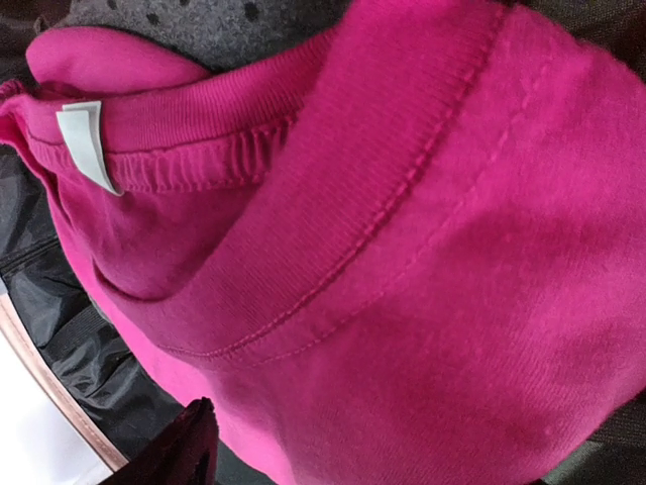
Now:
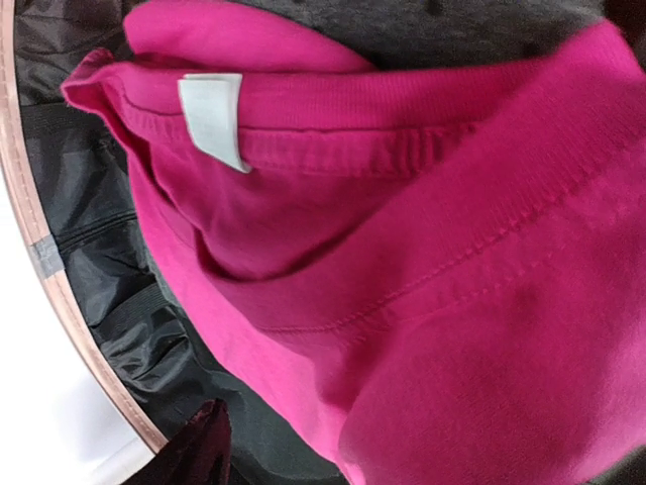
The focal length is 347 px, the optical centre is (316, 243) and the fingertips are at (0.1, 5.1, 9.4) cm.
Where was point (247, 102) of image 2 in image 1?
[108, 127]
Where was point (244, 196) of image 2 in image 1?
[120, 218]
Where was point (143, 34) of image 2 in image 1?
[41, 65]
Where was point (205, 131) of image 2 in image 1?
[82, 159]
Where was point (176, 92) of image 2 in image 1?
[57, 123]
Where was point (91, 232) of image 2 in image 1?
[30, 255]
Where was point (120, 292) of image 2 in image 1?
[64, 312]
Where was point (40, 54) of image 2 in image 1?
out of view
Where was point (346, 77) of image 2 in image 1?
[178, 90]
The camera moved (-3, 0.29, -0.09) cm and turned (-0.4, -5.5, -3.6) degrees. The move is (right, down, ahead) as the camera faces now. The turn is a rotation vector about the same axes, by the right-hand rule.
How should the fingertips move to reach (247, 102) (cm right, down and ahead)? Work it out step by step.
Same point in image 1: (108, 127)
Lens distortion: too large to triangulate
Estimated depth ≈ 8.9 cm
Right of the camera ≈ -1.9 cm
Down from the camera ≈ -3.9 cm
Offset = (right, down, depth) − fingertips = (-1.9, -3.9, 8.9) − (0.1, 5.1, 9.4) = (-2.0, -9.0, -0.5) cm
Between the fingers? no
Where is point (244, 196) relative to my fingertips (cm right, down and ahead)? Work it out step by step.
Same point in image 1: (120, 218)
Lens distortion: too large to triangulate
Estimated depth ≈ 10.6 cm
Right of the camera = (x − centre x) × depth / focal length = (244 − 316) × 10.6 / 347 = -2.2 cm
Down from the camera = (y − centre y) × depth / focal length = (196 − 243) × 10.6 / 347 = -1.4 cm
Offset = (right, down, depth) − fingertips = (-2.2, -1.4, 10.6) − (0.1, 5.1, 9.4) = (-2.3, -6.5, 1.2) cm
Between the fingers? no
